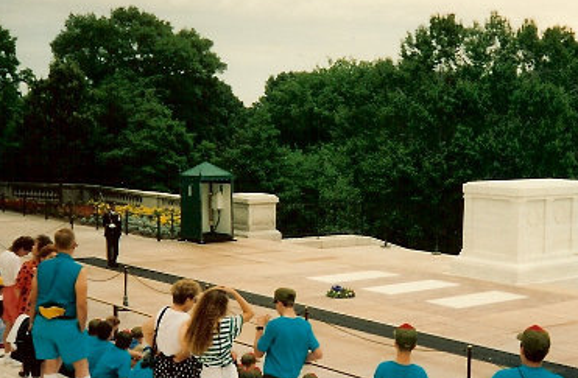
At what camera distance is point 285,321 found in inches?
292

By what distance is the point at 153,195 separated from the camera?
3164 cm

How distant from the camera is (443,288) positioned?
1948 centimetres

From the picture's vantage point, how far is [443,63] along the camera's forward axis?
47785mm

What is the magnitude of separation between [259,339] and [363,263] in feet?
53.0

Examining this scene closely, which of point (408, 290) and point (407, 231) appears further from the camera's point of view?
point (407, 231)

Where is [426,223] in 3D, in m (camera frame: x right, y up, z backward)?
(6.88, -1.72, -43.09)

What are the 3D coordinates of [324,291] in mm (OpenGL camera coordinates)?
(782, -2244, -18811)

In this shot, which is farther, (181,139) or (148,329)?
(181,139)

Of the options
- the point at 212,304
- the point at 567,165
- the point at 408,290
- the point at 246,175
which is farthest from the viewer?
the point at 246,175

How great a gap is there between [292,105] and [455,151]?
2810 cm

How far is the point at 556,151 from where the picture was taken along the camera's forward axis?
39.0m

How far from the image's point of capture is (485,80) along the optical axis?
42.6 meters

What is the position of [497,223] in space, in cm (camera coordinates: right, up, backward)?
(517, -84, -2113)

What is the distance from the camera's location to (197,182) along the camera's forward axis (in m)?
25.8

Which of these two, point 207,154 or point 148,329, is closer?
point 148,329

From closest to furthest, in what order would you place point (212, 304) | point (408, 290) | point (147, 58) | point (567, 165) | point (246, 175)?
point (212, 304) < point (408, 290) < point (567, 165) < point (246, 175) < point (147, 58)

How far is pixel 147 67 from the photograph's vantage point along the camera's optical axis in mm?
55302

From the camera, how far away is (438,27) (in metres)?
47.3

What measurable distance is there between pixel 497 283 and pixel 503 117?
22.2 meters

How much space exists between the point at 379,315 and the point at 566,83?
31017 millimetres

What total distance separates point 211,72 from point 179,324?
167 feet

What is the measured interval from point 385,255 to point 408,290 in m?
6.29
